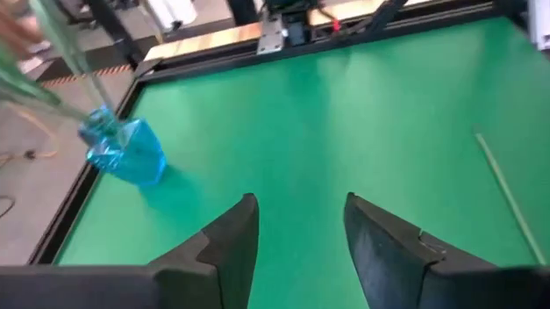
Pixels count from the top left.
Which object, the point at [317, 108] or the point at [110, 23], has more distance to the camera? Answer: I'd go with the point at [110, 23].
From the camera's point of view, which is nearer: the point at [488, 46] or the point at [88, 50]? Answer: The point at [488, 46], I think.
What's the depth of the point at [113, 208] in this frame? Round it. Answer: The camera is 17 in from the point at [113, 208].
What's the as-the-crow-flies distance from the point at [113, 208] to the point at [88, 50]? Round it. Answer: Roughly 136 in in a straight line.
Depth-wise, the point at [489, 61] or the point at [149, 259]: which comes first? Answer: The nearer one is the point at [149, 259].
Say how far the point at [488, 46] is from the point at [317, 108]. Round it. Answer: Close to 11 in.
